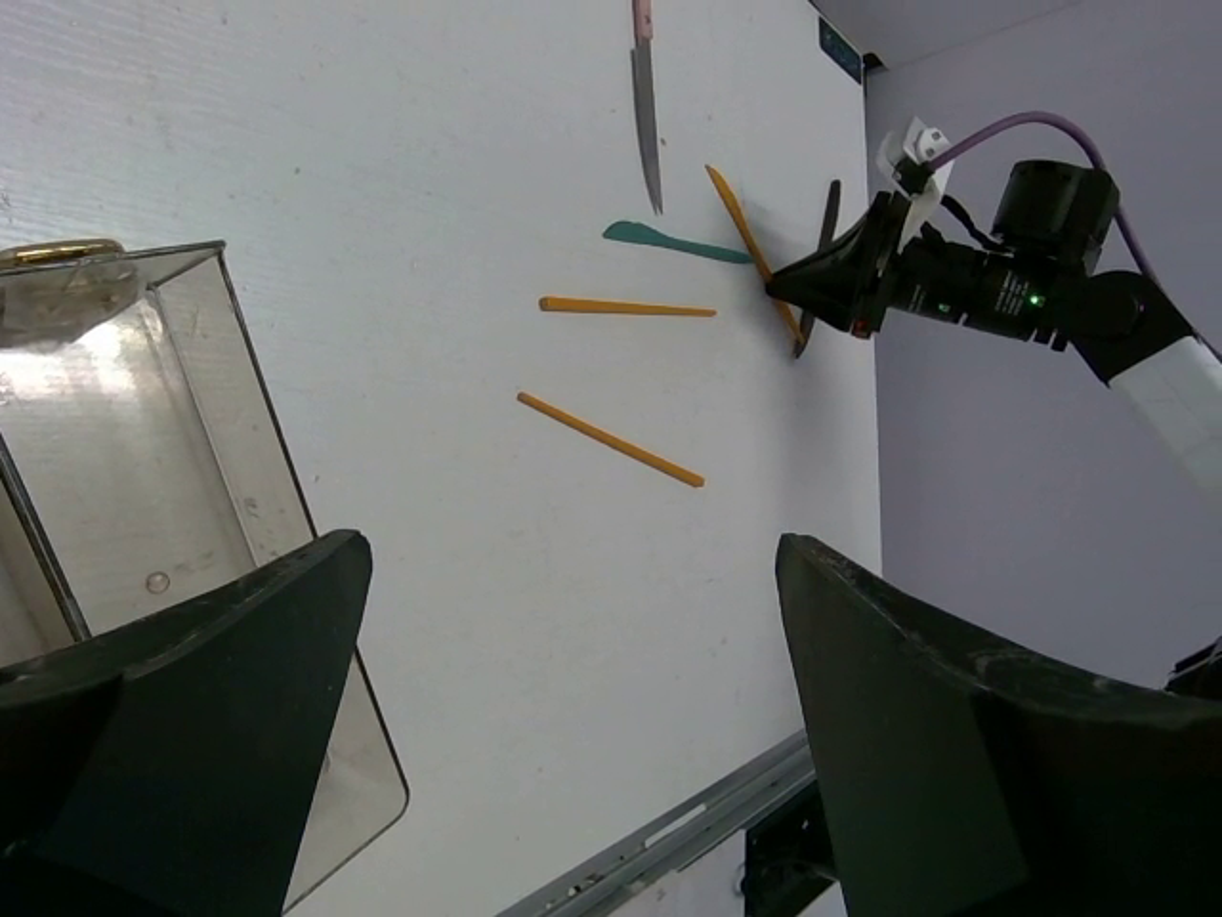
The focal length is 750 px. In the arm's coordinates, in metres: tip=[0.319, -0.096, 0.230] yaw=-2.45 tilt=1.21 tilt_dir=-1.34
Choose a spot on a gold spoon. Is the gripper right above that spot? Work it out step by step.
Gold spoon: at (58, 253)
Where the gripper would land: (161, 547)
Error right in the image ≈ -0.054 m
Error up in the image ≈ 0.087 m
Image right, in the arm's axes = (cos(yaw), sin(yaw)) = (cos(-2.45), sin(-2.45)) = (-0.770, -0.638)
Image up, in the arm's axes = (-sin(yaw), cos(yaw)) = (0.638, -0.770)
Move = error right × image right + error up × image up = -0.054 × (-0.770, -0.638) + 0.087 × (0.638, -0.770) = (0.097, -0.033) m
Target = tip + move = (0.319, -0.096) + (0.097, -0.033) = (0.416, -0.129) m
Length of the move = √(0.097² + (-0.033)²) = 0.102 m
Lined up (within 0.02 m)? 0.102 ≥ 0.02, so no
